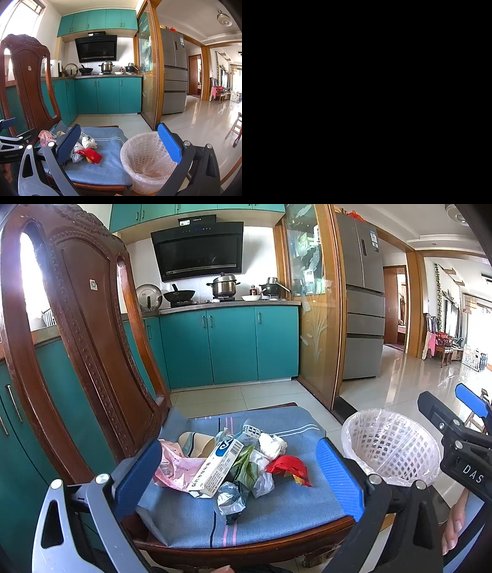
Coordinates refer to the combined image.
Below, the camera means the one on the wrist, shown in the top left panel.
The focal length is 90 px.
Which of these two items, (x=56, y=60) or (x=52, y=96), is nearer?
(x=52, y=96)

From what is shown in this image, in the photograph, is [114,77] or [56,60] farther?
[114,77]

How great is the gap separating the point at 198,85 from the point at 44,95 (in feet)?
18.803

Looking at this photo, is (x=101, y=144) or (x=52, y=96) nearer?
(x=101, y=144)

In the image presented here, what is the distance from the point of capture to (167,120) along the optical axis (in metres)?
1.538

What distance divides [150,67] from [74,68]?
1514mm

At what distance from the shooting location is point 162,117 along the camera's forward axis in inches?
65.44

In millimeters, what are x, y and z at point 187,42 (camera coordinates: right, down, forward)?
(3016, -2487, 2783)

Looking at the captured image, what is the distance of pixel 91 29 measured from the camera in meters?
1.496

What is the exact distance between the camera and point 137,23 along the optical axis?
155.9 cm

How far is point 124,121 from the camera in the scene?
159.3 cm

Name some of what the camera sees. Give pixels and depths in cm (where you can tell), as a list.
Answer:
- small wooden stool [236,129]
- white lined waste basket [145,159]: 39.4 cm

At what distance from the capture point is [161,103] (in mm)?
1343

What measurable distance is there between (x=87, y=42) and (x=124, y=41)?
37.62 inches

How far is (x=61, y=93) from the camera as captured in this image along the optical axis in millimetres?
1097

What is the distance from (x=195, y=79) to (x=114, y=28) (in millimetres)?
4486

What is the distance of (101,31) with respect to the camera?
1.643m

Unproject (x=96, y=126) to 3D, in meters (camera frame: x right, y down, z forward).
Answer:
(-0.378, 0.459, 1.425)
